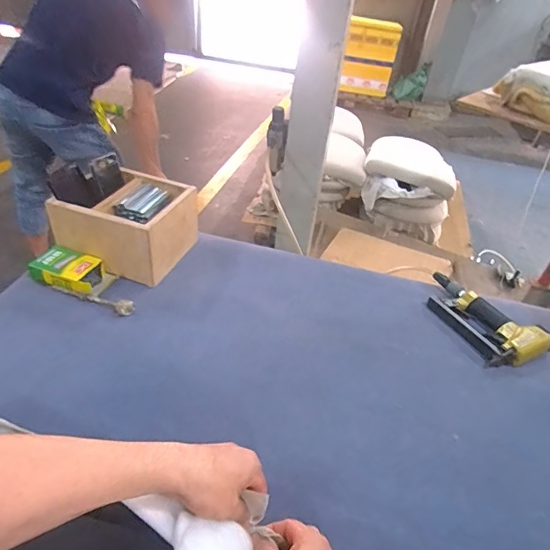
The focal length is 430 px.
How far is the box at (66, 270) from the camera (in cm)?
81.8
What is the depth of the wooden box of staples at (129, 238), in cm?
88.6
